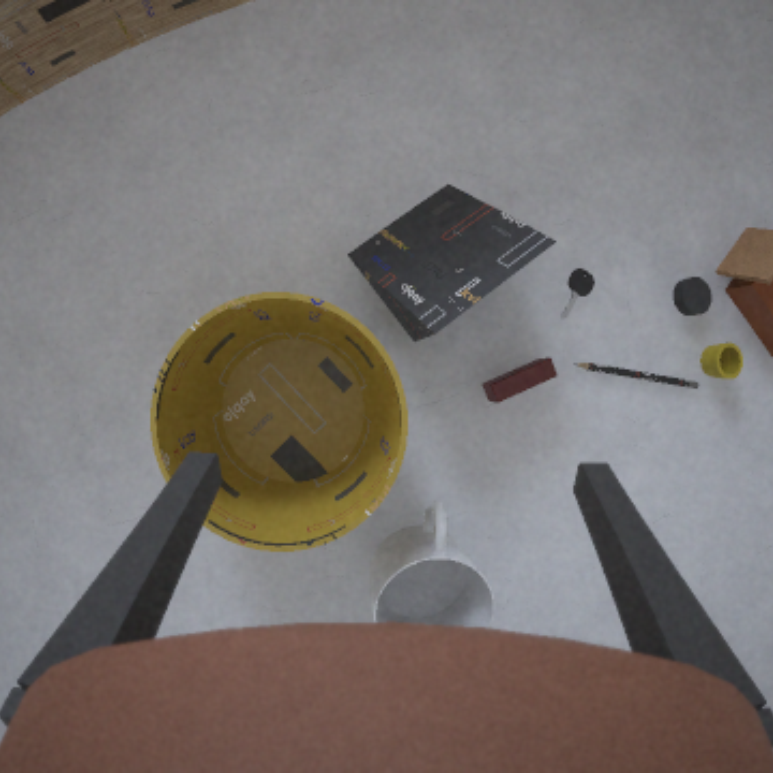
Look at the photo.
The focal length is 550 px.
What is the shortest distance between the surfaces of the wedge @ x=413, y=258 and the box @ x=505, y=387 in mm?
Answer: 67
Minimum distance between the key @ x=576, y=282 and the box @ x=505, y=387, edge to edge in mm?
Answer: 45
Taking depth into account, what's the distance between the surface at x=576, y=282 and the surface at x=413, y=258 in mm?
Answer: 168
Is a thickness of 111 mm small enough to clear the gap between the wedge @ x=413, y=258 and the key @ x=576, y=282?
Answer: no
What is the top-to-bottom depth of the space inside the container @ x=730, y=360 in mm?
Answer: 29
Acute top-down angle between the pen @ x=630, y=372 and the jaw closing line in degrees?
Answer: 6
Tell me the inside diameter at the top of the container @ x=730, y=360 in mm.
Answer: 29
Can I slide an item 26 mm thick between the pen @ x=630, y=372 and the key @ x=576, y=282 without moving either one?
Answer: yes
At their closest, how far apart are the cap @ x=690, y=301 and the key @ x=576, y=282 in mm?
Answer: 96
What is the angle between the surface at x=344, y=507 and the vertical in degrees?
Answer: 4
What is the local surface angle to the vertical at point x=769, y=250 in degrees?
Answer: 21
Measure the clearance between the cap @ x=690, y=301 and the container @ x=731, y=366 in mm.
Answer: 36
